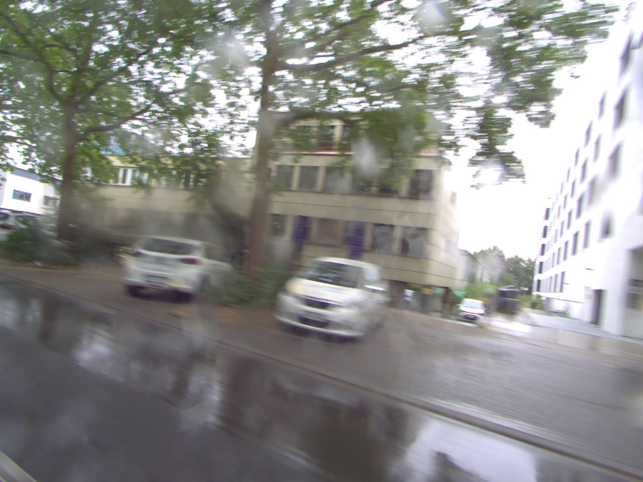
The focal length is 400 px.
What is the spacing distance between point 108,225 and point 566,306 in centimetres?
3447

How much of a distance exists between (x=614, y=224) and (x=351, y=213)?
13792 mm

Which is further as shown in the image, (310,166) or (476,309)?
(476,309)

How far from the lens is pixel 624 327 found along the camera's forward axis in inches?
670

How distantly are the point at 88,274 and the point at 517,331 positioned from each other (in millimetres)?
13830

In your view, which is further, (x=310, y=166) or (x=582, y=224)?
(x=582, y=224)

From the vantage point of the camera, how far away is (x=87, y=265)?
44.6ft

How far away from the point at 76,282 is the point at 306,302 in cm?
652

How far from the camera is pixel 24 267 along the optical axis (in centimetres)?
1119

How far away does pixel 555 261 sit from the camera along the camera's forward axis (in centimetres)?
4815

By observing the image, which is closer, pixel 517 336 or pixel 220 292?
pixel 220 292

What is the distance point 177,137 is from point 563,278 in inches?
1513

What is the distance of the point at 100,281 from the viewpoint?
35.8 ft

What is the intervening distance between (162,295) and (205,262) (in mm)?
1520

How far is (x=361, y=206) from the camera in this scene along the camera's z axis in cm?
2120

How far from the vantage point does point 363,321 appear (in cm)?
720

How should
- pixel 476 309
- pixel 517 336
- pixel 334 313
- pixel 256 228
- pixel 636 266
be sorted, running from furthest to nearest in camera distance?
1. pixel 476 309
2. pixel 636 266
3. pixel 517 336
4. pixel 256 228
5. pixel 334 313

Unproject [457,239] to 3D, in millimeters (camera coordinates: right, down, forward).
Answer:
(9242, -72, 26683)

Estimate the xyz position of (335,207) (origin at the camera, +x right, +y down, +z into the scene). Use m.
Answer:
(0.77, -1.80, 21.86)

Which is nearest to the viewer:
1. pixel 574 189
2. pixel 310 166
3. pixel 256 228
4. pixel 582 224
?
pixel 256 228

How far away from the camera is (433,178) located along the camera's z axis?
19906 millimetres

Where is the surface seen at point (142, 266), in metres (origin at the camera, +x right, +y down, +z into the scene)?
(-3.95, 0.53, 8.80)

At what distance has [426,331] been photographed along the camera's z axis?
31.8 ft
